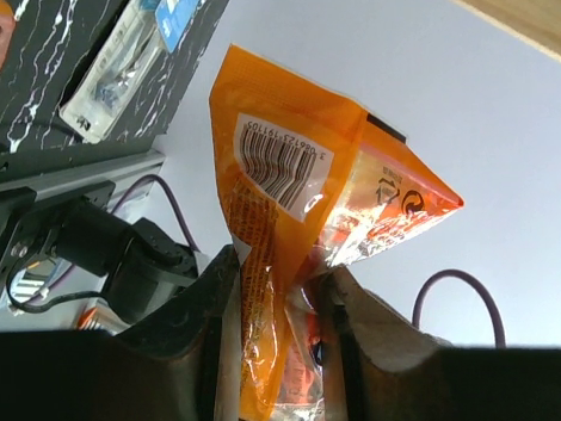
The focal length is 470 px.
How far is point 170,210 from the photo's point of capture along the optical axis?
0.794m

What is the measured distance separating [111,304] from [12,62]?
24.6 cm

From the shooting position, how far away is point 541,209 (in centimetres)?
74.5

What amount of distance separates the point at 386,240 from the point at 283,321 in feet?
0.115

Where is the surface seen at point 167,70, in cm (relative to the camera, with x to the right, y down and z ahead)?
(-14.0, -17.3, 57.5)

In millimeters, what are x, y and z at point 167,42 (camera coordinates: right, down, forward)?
(-111, -166, 456)

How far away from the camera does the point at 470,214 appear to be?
0.756 m

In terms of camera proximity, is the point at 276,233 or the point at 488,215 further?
the point at 488,215

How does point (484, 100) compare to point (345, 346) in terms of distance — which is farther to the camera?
point (484, 100)

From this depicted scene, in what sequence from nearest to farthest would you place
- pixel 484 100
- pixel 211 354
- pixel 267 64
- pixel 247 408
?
pixel 211 354 < pixel 267 64 < pixel 247 408 < pixel 484 100

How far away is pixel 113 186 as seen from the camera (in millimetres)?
562

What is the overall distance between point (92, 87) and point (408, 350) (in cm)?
39.0

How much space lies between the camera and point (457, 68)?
70.6 cm

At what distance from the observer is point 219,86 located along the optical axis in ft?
0.362

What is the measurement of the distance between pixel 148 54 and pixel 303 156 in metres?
0.382

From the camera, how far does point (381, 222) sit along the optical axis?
117 millimetres

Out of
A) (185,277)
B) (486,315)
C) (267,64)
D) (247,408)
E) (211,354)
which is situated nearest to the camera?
(211,354)

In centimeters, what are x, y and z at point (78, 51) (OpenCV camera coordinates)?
(-15.4, -12.1, 35.3)

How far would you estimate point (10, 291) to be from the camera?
433 millimetres

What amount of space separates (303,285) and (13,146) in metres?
0.299

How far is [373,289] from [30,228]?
21.77 inches

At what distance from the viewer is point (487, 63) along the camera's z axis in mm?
700
